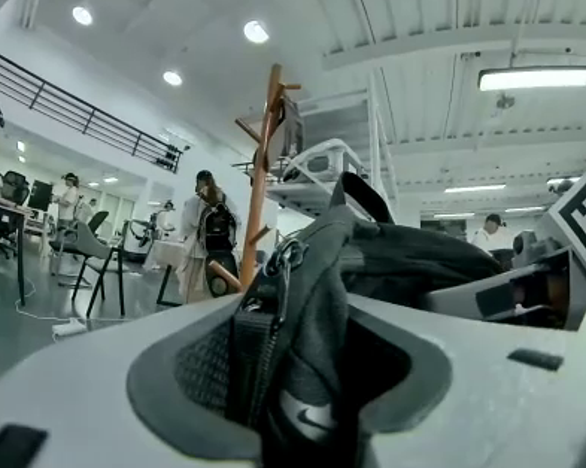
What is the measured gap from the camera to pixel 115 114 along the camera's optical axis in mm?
3976

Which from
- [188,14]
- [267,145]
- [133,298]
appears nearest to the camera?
[267,145]

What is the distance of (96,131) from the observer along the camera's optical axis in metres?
3.760

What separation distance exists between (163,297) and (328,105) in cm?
262.7

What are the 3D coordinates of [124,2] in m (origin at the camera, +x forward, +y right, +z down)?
(2.067, -3.122, -4.040)

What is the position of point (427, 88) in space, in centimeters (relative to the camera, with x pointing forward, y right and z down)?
(189.2, 148.3, -148.6)

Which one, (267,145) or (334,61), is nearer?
(267,145)

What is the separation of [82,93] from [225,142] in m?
4.509

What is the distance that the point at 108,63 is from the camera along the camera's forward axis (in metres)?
3.338

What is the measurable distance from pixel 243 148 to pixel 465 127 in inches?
252.65

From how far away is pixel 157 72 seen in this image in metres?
4.042

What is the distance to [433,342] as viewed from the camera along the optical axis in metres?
0.066

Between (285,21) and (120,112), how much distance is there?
5157 mm

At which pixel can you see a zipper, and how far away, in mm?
(275,322), 94 mm

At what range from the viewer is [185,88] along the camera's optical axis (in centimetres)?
470.7

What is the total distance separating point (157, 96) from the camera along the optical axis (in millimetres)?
4780

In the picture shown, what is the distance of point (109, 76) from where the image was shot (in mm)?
3518

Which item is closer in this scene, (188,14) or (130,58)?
(188,14)
